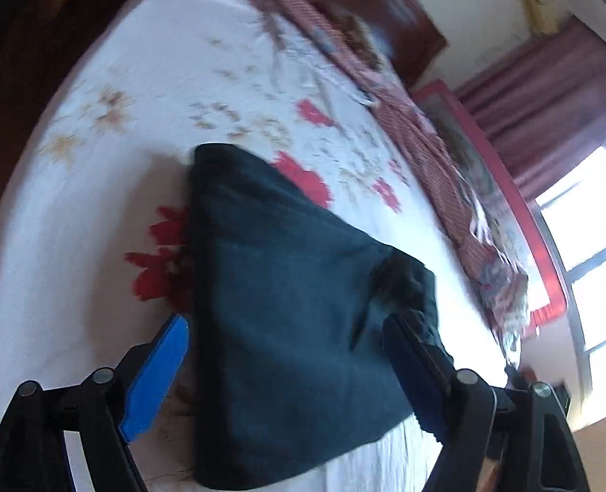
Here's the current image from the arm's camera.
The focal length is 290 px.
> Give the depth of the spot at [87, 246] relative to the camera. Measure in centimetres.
Around 14.3cm.
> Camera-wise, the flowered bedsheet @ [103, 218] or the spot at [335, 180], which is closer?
The flowered bedsheet @ [103, 218], by the look of it.
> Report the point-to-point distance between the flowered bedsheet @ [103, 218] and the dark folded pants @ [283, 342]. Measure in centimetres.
approx 14.3cm
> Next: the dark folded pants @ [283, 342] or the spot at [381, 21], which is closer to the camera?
The dark folded pants @ [283, 342] sits closer.
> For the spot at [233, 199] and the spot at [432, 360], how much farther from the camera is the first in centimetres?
Roughly 12.2cm farther from the camera.
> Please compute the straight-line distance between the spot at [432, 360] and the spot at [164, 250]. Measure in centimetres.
It's about 17.3cm.
